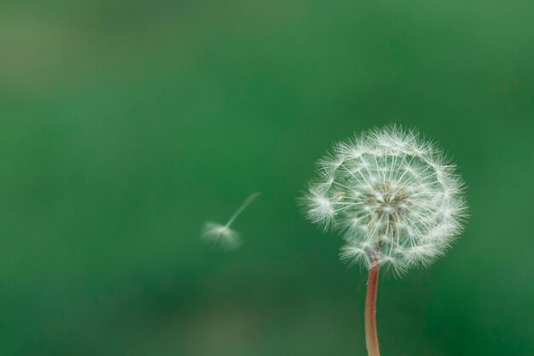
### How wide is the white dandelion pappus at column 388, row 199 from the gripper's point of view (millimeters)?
about 37 mm

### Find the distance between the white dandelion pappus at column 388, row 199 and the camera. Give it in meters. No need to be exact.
about 0.22 m

